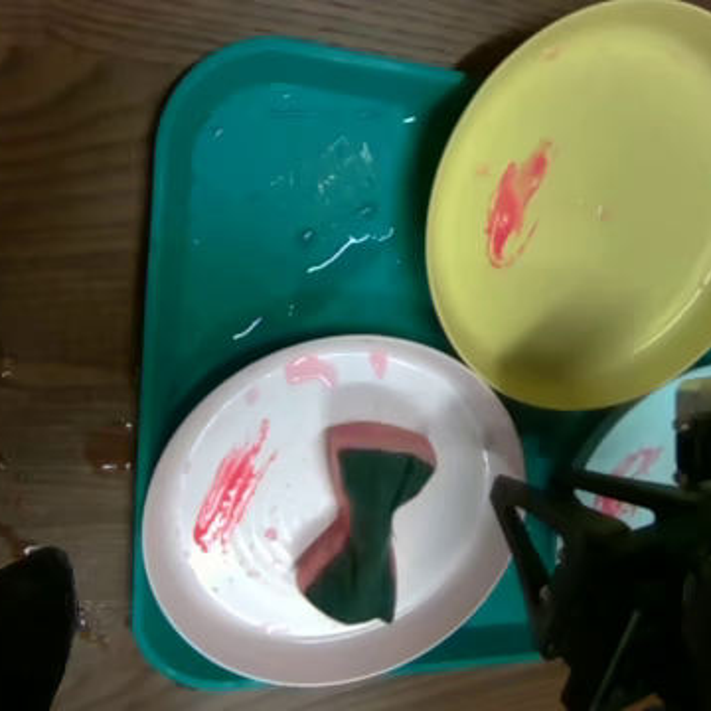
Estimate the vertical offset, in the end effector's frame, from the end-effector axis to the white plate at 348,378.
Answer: The up/down move of the end effector in its own frame that lines it up with the white plate at 348,378 is 7.1 cm down.
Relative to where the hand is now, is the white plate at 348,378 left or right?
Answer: Horizontally, the white plate at 348,378 is offset from the gripper to the left.
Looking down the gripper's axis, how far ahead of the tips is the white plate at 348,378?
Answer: Ignoring sideways offset, the white plate at 348,378 is ahead of the fingertips along the gripper's axis by 19.8 cm.
